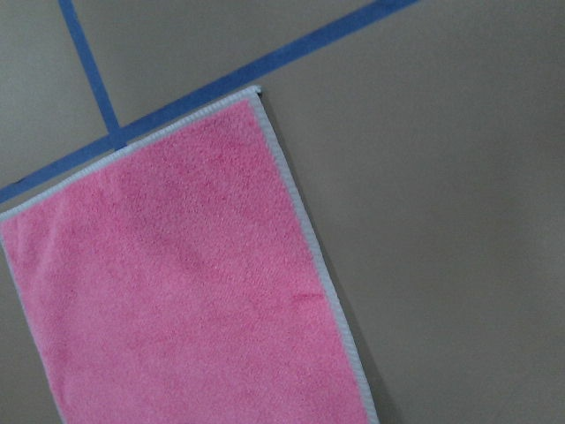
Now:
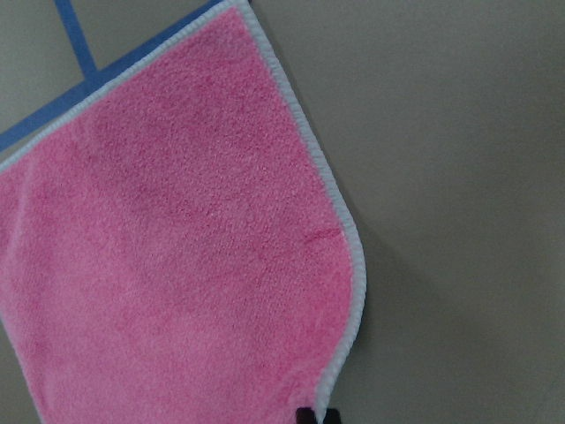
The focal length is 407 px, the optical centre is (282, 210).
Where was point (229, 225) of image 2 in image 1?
[230, 278]
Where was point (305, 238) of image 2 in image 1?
[293, 297]
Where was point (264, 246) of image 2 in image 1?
[257, 300]
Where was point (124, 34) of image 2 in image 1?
[147, 103]
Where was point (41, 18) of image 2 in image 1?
[73, 76]
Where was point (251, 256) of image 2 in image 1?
[246, 306]
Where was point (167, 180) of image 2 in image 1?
[178, 234]
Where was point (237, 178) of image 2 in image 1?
[238, 242]
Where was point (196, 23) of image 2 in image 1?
[211, 104]
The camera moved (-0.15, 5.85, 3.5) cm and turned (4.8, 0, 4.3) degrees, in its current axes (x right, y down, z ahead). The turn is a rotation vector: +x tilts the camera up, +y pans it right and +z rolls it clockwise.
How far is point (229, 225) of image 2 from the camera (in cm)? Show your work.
In image 1: (230, 278)
Lens distortion: small
Corrected for the turn = (230, 278) rotated by (-4.8, 0, -4.3) degrees = (236, 317)
Disparity in y = 317 − 225 = 92 px
Pixels from centre = 317 − 210 = 107 px
Depth = (focal length × move down − pixels from centre × move ahead) / disparity = (407 × 5.85 − 107 × 3.5) / 92 = (2380.95 − 374.5) / 92 = 2006.45 / 92 = 21.8 cm
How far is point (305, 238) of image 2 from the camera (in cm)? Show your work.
In image 1: (293, 297)
Lens distortion: small
Corrected for the turn = (293, 297) rotated by (-4.8, 0, -4.3) degrees = (301, 332)
Disparity in y = 332 − 238 = 94 px
Pixels from centre = 332 − 210 = 122 px
Depth = (focal length × move down − pixels from centre × move ahead) / disparity = (407 × 5.85 − 122 × 3.5) / 94 = (2380.95 − 427) / 94 = 1953.95 / 94 = 20.8 cm
